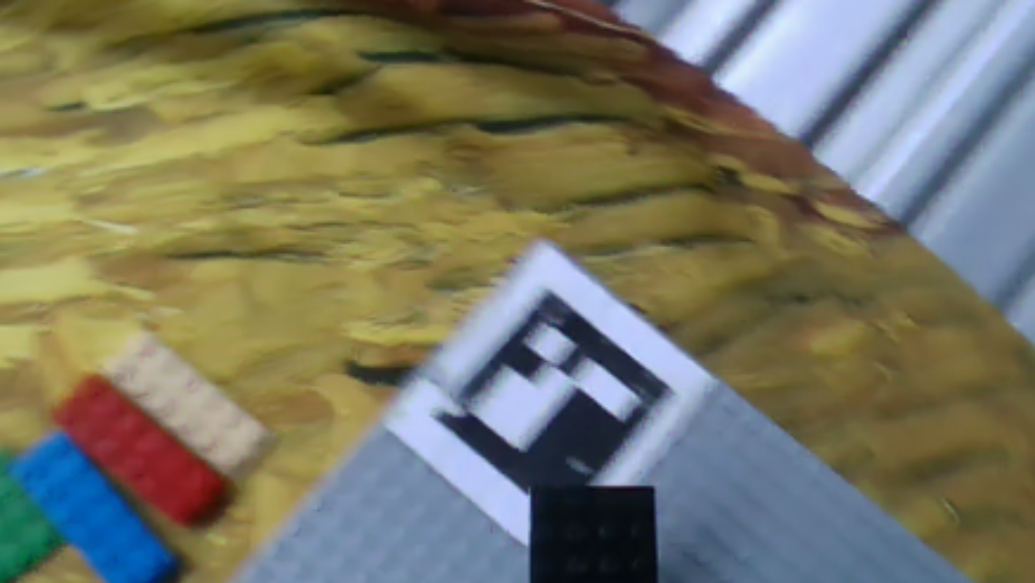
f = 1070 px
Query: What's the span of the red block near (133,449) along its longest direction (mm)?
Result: Approx. 49 mm
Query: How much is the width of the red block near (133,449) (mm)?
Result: Approx. 16 mm
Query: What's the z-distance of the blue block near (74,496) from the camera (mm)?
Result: Approx. 284 mm
